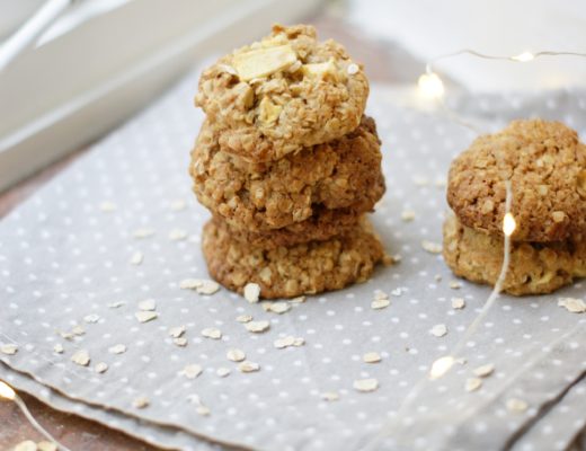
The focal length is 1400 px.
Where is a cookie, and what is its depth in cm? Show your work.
Position in the image: (289, 180)
Edge pixels: (194, 187), (381, 174)
Size in pixels = sqrt((381 - 194)**2 + (187 - 174)**2) = 187 px
True size ~ 6.9 cm
Depth = focal length * true size / size in pixels = 1400 * 6.9 / 187 = 51.7 cm
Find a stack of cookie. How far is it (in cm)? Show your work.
Position in the image: (289, 167)
Edge pixels: (282, 27), (293, 295)
Size in pixels = sqrt((293 - 282)**2 + (295 - 27)**2) = 268 px
True size ~ 9.9 cm
Depth = focal length * true size / size in pixels = 1400 * 9.9 / 268 = 51.7 cm
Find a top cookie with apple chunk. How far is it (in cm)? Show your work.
Position in the image: (283, 95)
Edge pixels: (204, 111), (366, 79)
Size in pixels = sqrt((366 - 204)**2 + (111 - 79)**2) = 165 px
True size ~ 5.9 cm
Depth = focal length * true size / size in pixels = 1400 * 5.9 / 165 = 50.1 cm
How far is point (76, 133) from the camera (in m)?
0.668
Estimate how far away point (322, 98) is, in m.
0.499
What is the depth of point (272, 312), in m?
0.535
